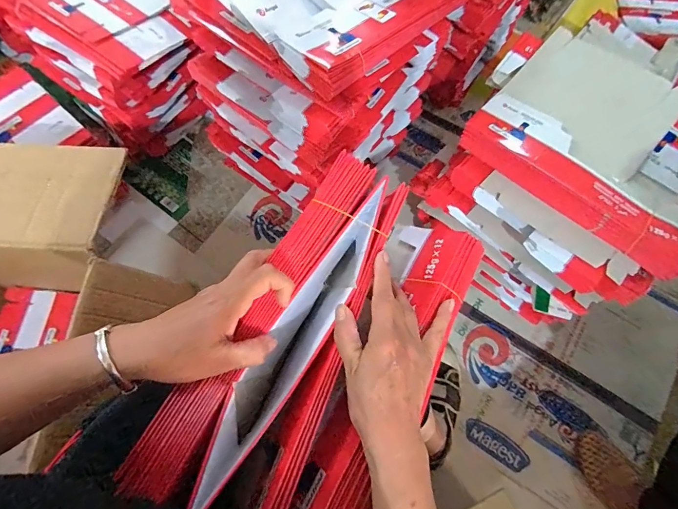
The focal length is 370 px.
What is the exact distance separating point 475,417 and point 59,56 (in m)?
1.243

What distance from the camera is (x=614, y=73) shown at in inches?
23.30

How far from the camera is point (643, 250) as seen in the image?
47.8 cm

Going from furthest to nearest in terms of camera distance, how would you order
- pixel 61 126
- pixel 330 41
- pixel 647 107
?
pixel 61 126
pixel 647 107
pixel 330 41

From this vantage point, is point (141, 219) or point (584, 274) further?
point (141, 219)

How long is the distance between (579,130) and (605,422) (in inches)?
24.36

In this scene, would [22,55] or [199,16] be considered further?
[22,55]

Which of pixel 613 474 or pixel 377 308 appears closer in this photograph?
pixel 377 308

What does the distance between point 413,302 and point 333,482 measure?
177 millimetres

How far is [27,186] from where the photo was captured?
24.63 inches

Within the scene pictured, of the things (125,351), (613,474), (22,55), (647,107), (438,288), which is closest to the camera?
(125,351)

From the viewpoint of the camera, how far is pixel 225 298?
29.6 centimetres

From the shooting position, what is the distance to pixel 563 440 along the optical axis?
757 mm

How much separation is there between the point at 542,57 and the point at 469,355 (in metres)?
0.607

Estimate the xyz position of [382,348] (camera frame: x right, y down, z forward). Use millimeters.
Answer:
(36, 76, 297)

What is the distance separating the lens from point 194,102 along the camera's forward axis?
1.016 metres

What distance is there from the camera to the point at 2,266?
2.548ft

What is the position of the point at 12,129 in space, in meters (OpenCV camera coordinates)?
(-0.757, -0.291, 0.886)

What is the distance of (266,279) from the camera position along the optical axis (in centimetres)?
30.0

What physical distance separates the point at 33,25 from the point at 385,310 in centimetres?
102.7

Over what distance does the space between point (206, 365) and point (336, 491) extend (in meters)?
0.153

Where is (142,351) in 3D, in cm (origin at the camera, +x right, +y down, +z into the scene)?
(-14.6, 7.2, 28.0)

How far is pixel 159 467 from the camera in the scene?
29.6 cm
